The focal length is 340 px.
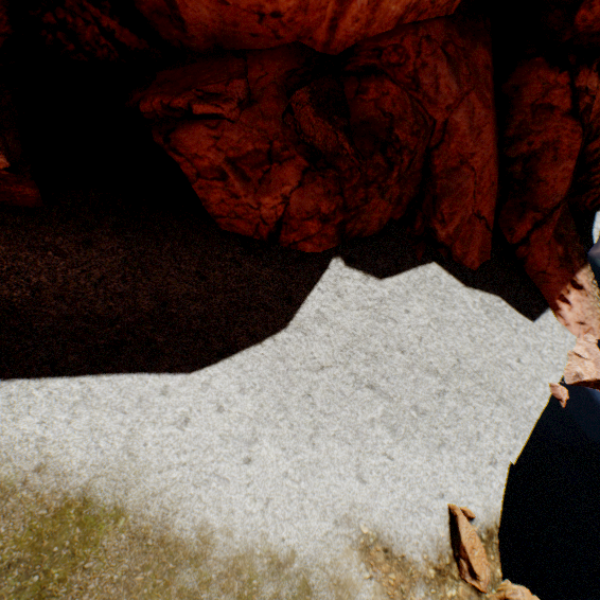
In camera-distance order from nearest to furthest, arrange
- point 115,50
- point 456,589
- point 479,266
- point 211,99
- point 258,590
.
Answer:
point 258,590 → point 456,589 → point 211,99 → point 115,50 → point 479,266

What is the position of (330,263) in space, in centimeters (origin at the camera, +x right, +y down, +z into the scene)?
(86, -104, 967)

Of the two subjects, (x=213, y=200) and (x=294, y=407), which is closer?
(x=294, y=407)

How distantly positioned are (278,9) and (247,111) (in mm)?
3719

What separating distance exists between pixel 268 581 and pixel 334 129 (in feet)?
33.3

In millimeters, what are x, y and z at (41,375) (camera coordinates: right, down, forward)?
(-5136, 1511, 6697)

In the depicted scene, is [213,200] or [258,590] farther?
[213,200]

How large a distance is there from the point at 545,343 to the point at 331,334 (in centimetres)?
934

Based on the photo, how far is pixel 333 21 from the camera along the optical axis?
1004cm

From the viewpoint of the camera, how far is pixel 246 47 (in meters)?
10.9

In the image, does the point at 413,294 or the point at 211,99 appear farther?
the point at 413,294

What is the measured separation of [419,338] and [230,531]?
6.79 meters

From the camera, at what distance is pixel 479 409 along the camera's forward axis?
10.1 m

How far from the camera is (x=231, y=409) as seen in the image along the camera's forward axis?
7319 mm

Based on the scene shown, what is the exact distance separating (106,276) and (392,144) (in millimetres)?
8322

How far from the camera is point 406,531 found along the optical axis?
7403 millimetres

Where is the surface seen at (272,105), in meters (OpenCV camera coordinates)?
(-0.72, -5.17, 9.08)

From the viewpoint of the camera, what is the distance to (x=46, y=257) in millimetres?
7430

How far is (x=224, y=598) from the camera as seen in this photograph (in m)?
5.60

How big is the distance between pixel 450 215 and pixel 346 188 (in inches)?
166

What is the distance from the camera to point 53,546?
5.35 meters

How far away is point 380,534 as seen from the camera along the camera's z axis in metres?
7.10

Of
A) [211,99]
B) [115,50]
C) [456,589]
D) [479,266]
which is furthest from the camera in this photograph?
[479,266]
